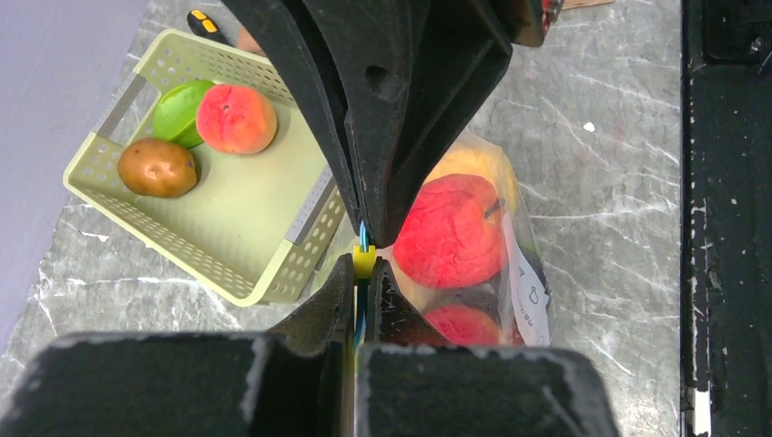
Depth to the brown fruit @ (157,164), please. I need it in centimeters. 42
Depth to the green fruit @ (175,111), please. I need it in centimeters. 45
Depth to the basket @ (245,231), please. I need it in centimeters. 43
